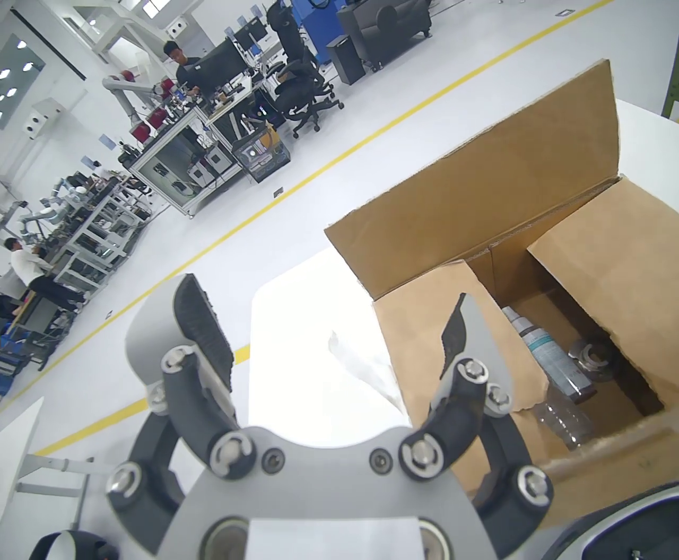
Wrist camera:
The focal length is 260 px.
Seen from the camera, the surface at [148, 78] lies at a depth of 3399mm.
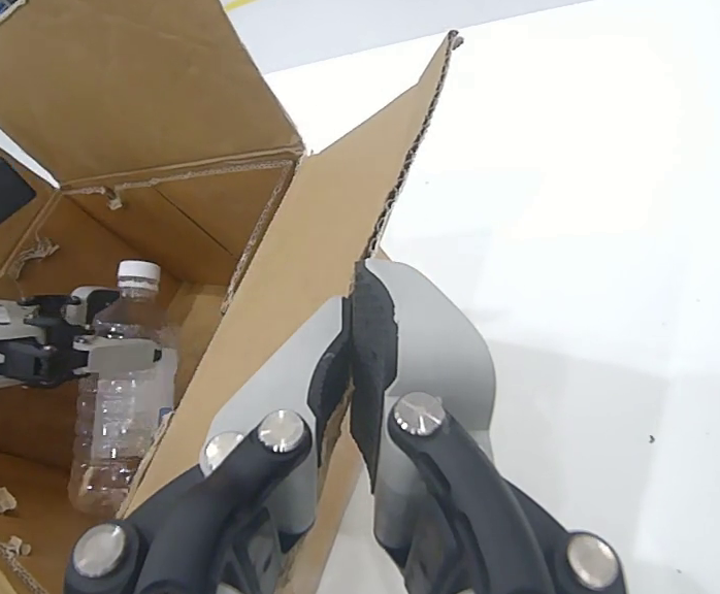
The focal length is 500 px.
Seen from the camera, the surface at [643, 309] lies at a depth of 293mm.
